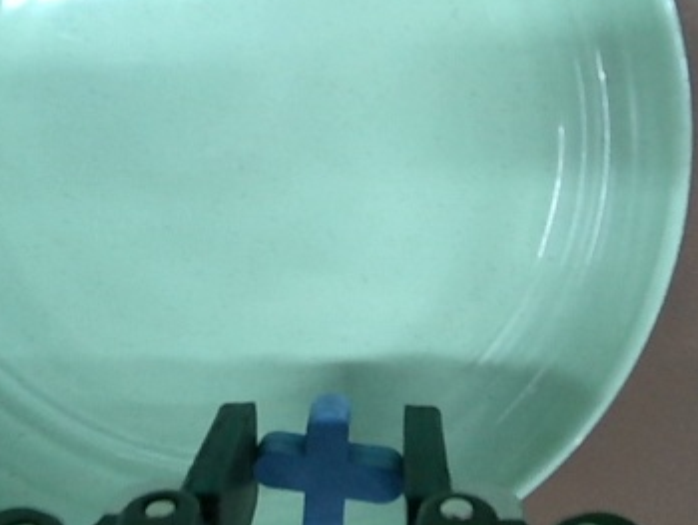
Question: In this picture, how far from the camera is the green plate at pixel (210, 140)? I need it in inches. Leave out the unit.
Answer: 6.8

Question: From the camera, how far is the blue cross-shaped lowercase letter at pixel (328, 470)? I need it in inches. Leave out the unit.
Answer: 6.2

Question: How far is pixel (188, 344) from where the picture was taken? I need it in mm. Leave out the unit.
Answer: 191

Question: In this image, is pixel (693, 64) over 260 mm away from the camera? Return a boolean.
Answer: false

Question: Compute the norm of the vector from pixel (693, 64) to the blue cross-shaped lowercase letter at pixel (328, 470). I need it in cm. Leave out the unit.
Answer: 11.4

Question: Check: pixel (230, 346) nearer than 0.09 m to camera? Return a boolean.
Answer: false

